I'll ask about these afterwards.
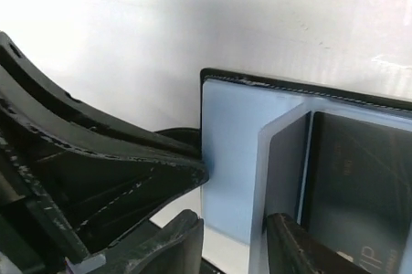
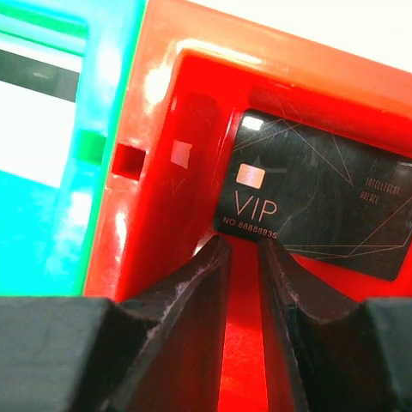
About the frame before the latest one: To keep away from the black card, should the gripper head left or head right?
Left.
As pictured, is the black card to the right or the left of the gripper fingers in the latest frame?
Right.
